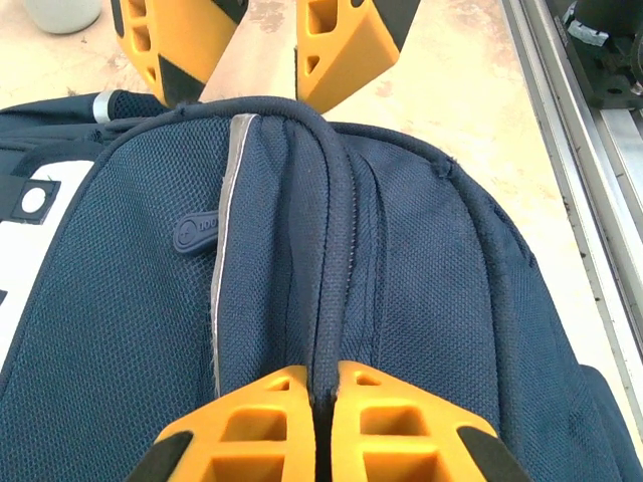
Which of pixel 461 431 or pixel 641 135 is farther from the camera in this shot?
pixel 641 135

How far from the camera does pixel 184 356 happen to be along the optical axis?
0.14m

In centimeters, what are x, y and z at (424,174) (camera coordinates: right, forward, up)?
(3.8, 13.7, 2.2)

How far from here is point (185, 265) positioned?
0.14m

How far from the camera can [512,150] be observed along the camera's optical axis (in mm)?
304

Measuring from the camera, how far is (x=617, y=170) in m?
0.29

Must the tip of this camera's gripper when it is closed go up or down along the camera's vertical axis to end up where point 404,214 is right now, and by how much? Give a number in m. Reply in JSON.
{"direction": "up", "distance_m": 0.042}

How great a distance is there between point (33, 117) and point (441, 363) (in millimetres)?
315

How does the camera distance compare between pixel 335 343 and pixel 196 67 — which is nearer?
pixel 335 343

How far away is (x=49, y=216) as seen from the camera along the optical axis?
212 millimetres

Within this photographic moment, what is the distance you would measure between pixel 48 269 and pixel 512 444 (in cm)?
18.5

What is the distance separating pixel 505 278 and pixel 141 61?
0.16 meters

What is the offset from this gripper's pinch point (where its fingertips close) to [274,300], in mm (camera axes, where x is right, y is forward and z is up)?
(-14, 29, 15)

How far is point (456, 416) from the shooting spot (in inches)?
2.58

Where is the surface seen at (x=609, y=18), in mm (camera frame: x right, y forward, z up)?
(250, 332, 188)

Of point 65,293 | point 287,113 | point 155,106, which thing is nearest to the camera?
point 287,113

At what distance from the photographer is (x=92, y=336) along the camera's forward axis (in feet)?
0.49

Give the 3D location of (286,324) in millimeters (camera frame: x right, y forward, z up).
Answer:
(-9, 115, -25)

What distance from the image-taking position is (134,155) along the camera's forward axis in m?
0.17

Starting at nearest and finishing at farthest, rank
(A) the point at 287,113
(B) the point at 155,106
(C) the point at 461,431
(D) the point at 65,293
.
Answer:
1. (C) the point at 461,431
2. (A) the point at 287,113
3. (D) the point at 65,293
4. (B) the point at 155,106

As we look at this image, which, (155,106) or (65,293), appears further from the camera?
(155,106)

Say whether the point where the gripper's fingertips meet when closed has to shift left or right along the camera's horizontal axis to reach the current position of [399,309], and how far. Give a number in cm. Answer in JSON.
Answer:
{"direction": "right", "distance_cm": 2.5}

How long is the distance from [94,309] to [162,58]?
105 mm

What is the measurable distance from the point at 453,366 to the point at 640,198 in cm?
25.3

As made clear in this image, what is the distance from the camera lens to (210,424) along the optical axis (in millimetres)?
65

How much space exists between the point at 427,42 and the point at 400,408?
0.39m

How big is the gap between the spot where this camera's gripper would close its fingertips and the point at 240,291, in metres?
0.04
